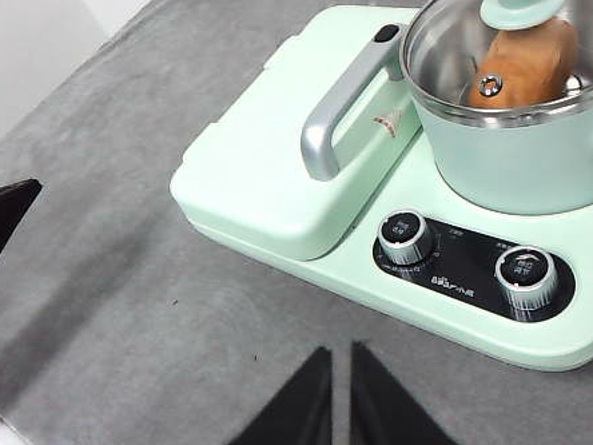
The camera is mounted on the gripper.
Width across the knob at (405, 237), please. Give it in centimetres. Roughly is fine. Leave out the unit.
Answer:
3
